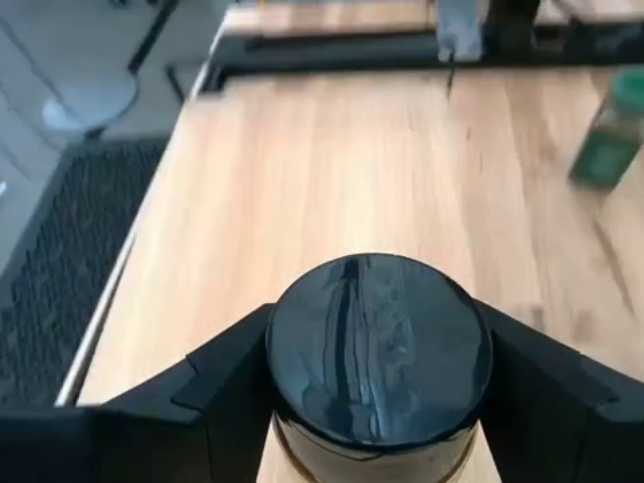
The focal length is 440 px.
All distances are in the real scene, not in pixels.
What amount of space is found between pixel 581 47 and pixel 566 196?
0.220 meters

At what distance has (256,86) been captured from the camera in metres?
0.572

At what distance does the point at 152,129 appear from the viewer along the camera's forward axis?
170.7 cm

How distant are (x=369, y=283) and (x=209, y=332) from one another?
0.490ft

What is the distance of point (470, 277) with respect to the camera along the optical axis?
22.2 cm

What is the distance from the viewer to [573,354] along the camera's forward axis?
7.3 cm

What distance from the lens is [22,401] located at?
1.720 feet

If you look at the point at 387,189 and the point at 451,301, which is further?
the point at 387,189

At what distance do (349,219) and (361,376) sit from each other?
17.5 centimetres

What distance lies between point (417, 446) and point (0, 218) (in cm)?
184.8

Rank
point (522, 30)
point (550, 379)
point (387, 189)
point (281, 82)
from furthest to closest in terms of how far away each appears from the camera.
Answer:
point (281, 82)
point (522, 30)
point (387, 189)
point (550, 379)

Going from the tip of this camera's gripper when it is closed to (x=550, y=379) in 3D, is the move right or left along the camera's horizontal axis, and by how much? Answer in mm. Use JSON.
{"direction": "right", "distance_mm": 22}

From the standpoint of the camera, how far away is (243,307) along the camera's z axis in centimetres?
23.0

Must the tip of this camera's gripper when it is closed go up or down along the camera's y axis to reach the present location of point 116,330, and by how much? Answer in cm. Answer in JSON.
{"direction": "down", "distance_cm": 2.7}

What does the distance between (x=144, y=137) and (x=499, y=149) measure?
1.959 ft

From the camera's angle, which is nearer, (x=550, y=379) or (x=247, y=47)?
(x=550, y=379)

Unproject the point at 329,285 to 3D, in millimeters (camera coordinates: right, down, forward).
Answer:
(2, 10, 98)

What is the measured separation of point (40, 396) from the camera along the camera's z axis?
524mm

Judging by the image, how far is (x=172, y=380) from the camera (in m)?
0.066

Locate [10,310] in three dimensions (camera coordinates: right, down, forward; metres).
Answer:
(-0.427, 0.095, 0.602)

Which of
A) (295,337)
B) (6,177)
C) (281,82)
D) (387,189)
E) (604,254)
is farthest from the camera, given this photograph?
(6,177)

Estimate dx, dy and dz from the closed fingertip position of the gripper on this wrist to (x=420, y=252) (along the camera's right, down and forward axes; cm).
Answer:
(4.0, -1.4, 12.4)

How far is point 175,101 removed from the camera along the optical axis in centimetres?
179.2

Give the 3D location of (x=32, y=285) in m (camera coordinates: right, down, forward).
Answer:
(-0.408, 0.062, 0.621)

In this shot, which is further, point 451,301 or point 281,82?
point 281,82

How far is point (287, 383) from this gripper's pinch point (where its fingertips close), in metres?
0.034
